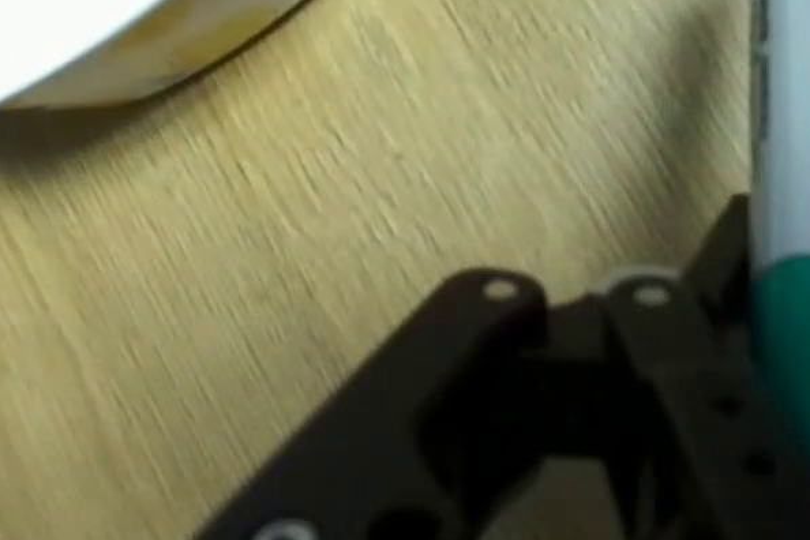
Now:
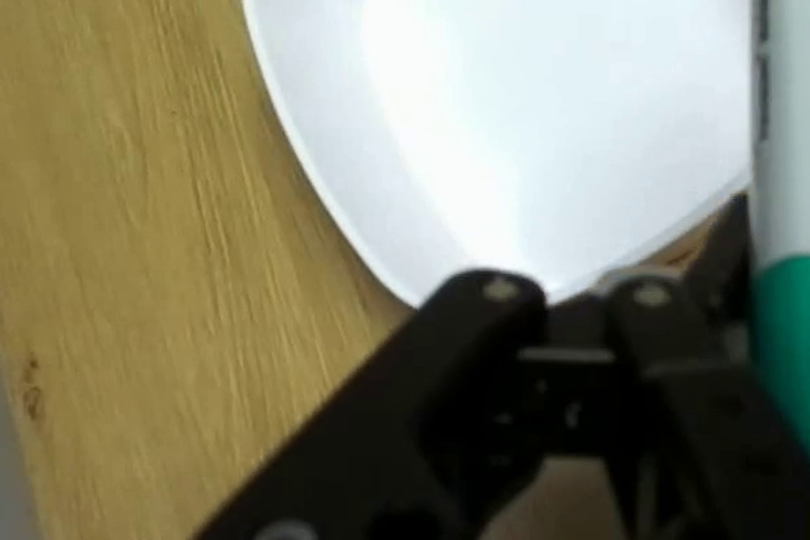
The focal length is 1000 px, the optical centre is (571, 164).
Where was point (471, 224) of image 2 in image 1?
[6, 21]
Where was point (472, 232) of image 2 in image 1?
[8, 31]
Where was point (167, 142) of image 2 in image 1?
out of view
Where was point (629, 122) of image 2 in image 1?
out of view
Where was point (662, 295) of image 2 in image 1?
on the gripper
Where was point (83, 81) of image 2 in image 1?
out of view
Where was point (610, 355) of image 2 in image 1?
on the gripper
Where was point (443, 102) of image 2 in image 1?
out of view
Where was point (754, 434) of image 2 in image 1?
on the gripper
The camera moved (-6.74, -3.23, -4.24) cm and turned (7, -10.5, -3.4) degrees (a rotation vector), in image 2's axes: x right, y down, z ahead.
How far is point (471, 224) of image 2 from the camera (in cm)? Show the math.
Match in image 1: (6, 21)
Lens distortion: small
Without the rotation = (6, 21) rotated by (-7, 10.5, 3.4) degrees = (237, 126)
Parallax in x = 237 − 471 = -234 px
Pixels from centre = 237 − 571 = -334 px
Depth = (focal length × move right − pixels from centre × move ahead) / parallax = (1000 × (-6.74) − (-334) × (-4.24)) / (-234) = (-6740 − 1416.16) / (-234) = -8156.16 / (-234) = 34.9 cm
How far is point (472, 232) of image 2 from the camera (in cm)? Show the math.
Match in image 1: (8, 31)
Lens distortion: small
Without the rotation = (8, 31) rotated by (-7, 10.5, 3.4) degrees = (238, 135)
Parallax in x = 238 − 472 = -234 px
Pixels from centre = 238 − 571 = -333 px
Depth = (focal length × move right − pixels from centre × move ahead) / parallax = (1000 × (-6.74) − (-333) × (-4.24)) / (-234) = (-6740 − 1411.92) / (-234) = -8151.92 / (-234) = 34.8 cm
